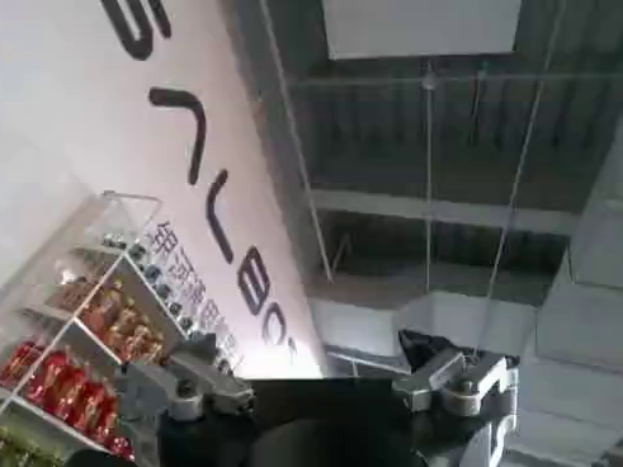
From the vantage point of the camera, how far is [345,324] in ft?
6.35

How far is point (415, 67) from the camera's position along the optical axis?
1.48 meters

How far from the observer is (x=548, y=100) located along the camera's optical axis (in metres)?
1.41

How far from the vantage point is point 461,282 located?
67.38 inches

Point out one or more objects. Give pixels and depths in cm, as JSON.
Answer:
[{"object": "lettered wall", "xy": [33, 152], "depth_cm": 59.4}, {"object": "ceiling", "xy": [452, 140], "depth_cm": 157.8}]

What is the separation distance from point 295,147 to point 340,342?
1.02 metres

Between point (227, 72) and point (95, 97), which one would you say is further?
point (227, 72)

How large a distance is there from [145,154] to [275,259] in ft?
2.42

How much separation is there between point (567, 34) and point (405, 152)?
0.60 m

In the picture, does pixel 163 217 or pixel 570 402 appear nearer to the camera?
pixel 163 217

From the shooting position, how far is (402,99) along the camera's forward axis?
159.0 centimetres

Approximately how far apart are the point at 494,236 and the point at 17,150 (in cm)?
168.5

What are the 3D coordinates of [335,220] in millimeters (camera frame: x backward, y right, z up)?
(-1940, 108, 61)

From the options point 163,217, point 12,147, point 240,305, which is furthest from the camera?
point 240,305

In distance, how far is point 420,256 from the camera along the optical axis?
74.81 inches

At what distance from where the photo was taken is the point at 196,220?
0.99m

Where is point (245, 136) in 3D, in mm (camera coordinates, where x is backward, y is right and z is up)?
(-1192, -192, 279)

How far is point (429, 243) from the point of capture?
1790mm
